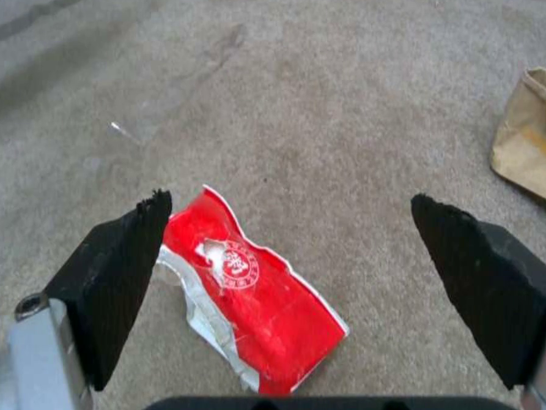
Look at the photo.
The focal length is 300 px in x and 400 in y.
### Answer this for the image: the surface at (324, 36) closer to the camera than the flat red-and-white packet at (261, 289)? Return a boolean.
false

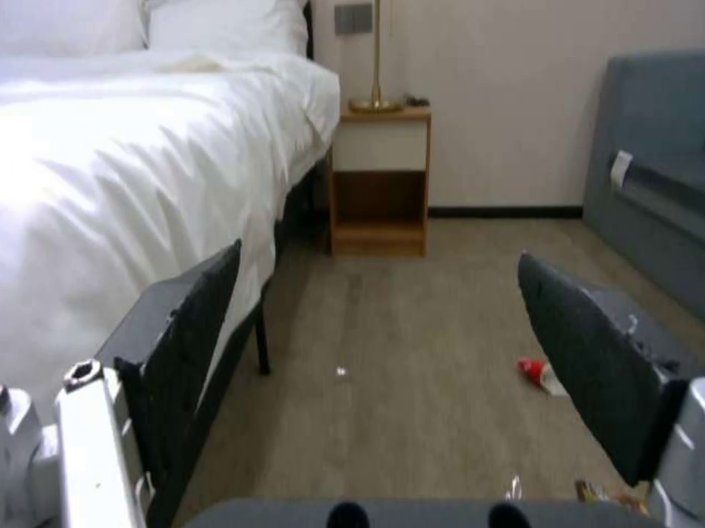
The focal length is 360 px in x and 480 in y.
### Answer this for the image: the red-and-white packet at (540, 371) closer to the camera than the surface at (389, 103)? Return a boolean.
true

